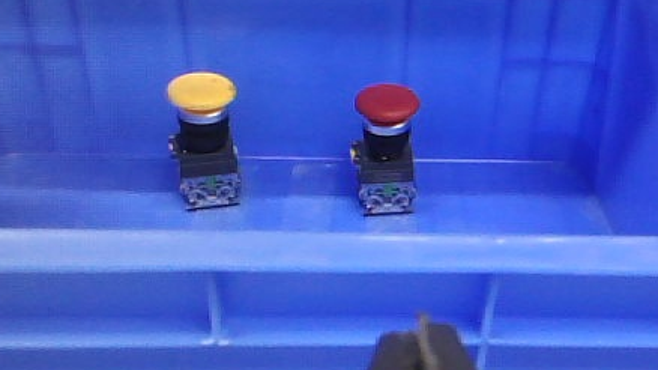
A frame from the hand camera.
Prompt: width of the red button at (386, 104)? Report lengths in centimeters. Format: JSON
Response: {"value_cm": 3.6}

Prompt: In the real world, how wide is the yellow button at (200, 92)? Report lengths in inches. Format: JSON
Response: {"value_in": 1.4}

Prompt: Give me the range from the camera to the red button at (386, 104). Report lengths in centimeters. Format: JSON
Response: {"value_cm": 41.3}

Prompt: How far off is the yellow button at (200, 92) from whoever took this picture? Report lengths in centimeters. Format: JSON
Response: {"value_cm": 41.0}

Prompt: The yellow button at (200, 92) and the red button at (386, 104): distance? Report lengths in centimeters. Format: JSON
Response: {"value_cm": 10.3}

